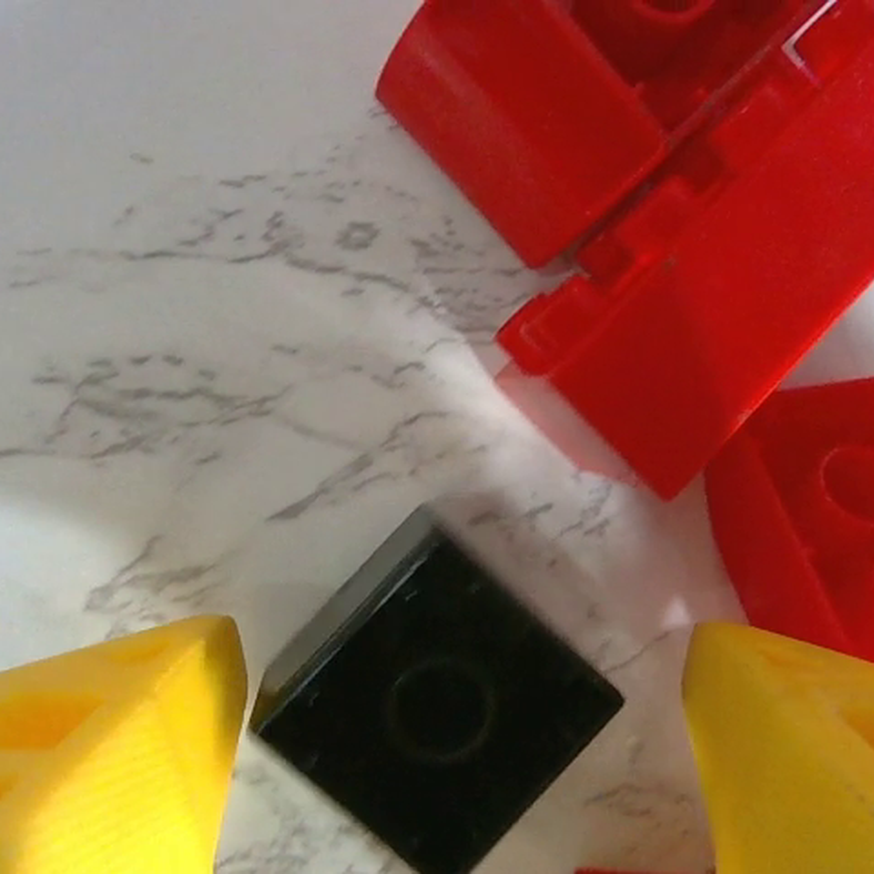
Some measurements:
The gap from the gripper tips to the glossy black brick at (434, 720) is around 1.2 centimetres.
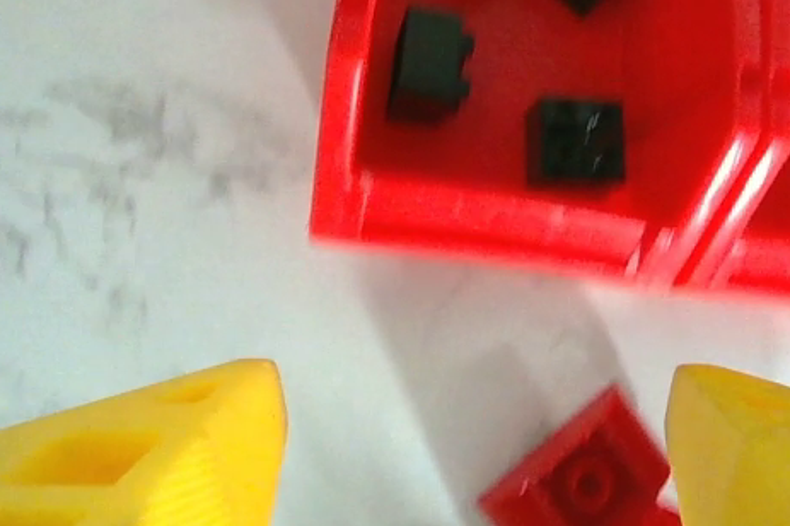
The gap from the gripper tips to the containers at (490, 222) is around 11.2 centimetres.
